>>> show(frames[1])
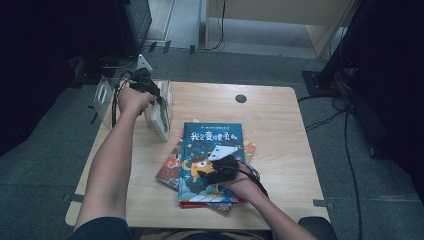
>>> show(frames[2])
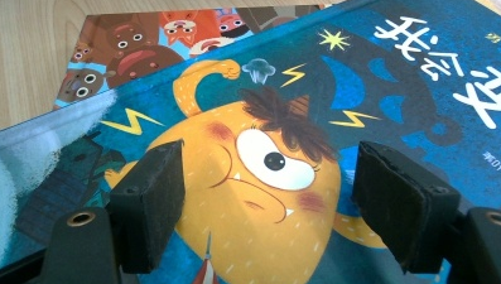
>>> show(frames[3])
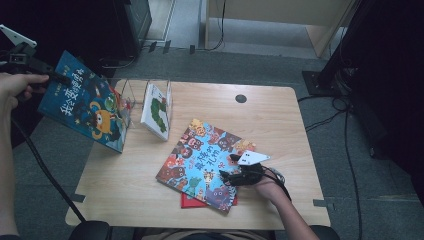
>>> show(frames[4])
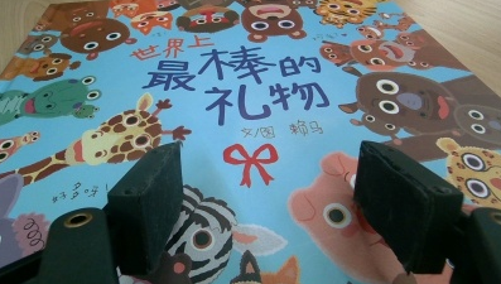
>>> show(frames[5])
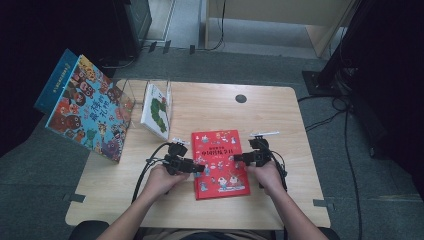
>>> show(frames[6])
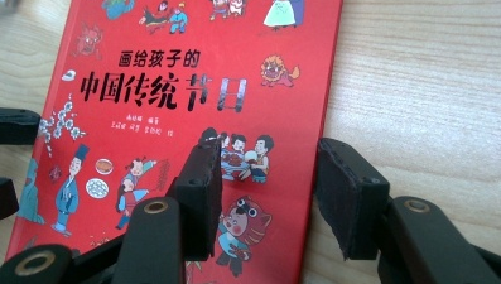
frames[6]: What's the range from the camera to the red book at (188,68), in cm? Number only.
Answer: 13.5
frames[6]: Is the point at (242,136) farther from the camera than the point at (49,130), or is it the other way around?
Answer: point at (49,130)
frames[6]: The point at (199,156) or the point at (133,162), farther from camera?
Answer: point at (133,162)
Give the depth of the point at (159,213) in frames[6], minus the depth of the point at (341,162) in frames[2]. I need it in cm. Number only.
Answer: -4.9
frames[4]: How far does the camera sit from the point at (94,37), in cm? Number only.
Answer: 18.1
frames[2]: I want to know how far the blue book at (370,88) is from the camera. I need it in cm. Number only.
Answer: 13.3
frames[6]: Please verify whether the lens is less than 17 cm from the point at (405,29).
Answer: Yes.
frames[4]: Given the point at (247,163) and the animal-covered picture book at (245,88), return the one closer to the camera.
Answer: point at (247,163)
